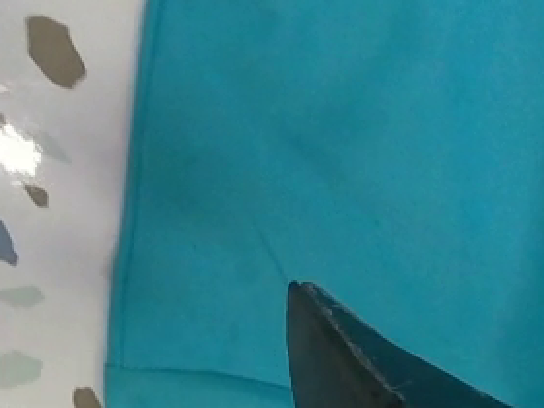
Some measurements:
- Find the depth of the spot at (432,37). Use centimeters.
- 20.6 cm
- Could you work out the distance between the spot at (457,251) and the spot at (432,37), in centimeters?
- 6.1 cm
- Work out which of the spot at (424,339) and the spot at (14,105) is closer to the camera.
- the spot at (14,105)
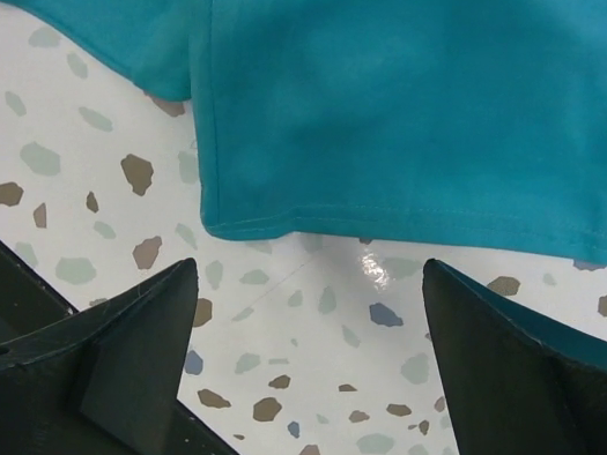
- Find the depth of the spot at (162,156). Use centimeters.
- 21.2 cm
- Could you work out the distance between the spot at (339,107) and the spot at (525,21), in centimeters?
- 7.1 cm
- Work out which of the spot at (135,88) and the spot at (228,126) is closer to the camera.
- the spot at (228,126)
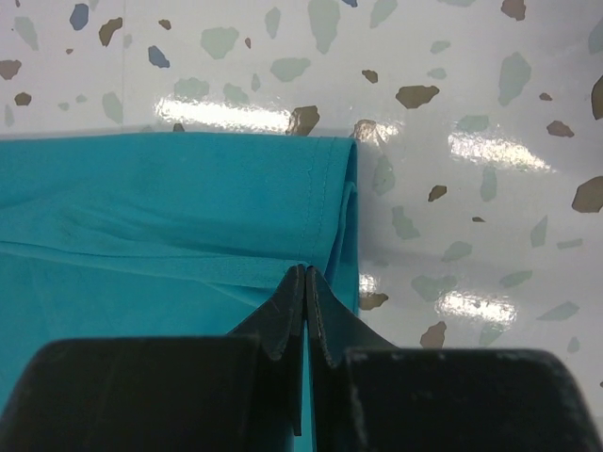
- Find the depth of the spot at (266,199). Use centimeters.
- 18.6 cm
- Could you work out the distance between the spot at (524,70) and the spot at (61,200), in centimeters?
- 24.3 cm
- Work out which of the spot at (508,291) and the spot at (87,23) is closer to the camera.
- the spot at (508,291)
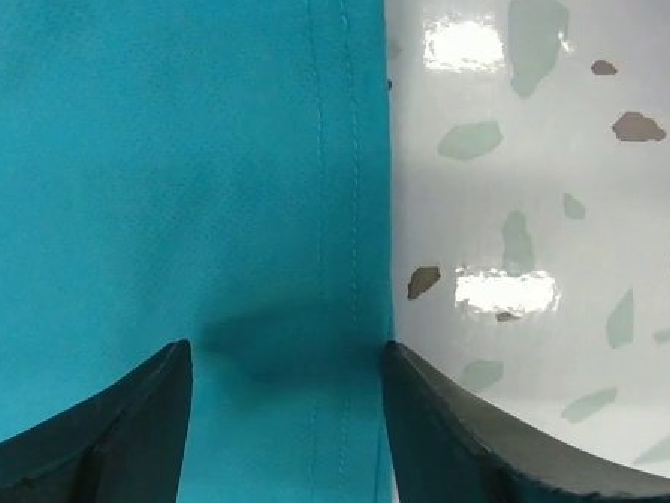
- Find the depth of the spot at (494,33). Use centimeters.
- 13.1 cm
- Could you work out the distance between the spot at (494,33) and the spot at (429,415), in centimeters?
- 8.3 cm
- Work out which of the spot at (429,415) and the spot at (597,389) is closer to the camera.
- the spot at (429,415)
